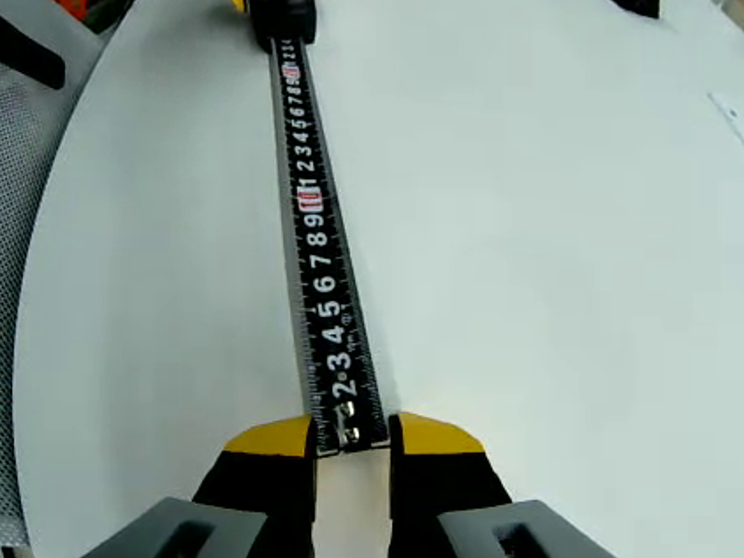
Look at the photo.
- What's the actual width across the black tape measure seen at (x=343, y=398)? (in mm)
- Just about 24 mm.
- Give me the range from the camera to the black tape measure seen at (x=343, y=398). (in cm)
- Roughly 11.7 cm from the viewpoint.
